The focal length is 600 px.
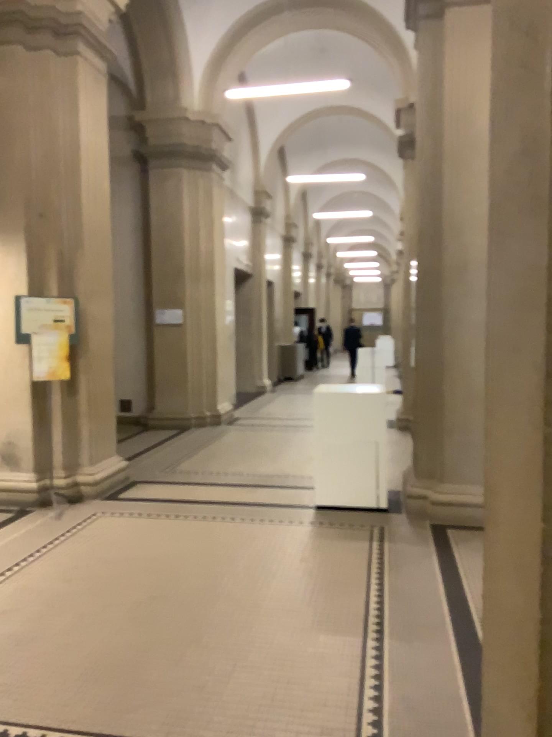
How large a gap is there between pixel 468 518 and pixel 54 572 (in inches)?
115

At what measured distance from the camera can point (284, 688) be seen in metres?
2.54

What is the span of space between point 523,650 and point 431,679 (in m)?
1.81

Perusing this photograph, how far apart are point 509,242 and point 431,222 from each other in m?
3.88

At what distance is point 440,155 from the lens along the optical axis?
191 inches

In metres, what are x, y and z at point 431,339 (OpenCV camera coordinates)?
(1.26, -0.17, 4.85)

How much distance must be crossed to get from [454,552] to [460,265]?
83.9 inches

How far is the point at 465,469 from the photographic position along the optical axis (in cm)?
467

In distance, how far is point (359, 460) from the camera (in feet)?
16.4

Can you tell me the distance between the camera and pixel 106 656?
9.18 feet

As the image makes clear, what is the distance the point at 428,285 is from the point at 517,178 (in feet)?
12.9

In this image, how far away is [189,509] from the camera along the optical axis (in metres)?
4.93

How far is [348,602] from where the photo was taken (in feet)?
10.8

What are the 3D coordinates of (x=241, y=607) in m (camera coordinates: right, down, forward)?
(-0.18, 1.33, 3.26)

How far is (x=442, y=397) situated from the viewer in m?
4.78

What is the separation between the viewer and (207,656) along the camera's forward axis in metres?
2.79

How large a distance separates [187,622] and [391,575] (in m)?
1.28

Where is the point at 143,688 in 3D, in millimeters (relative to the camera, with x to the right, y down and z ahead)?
(-558, 1392, 2562)
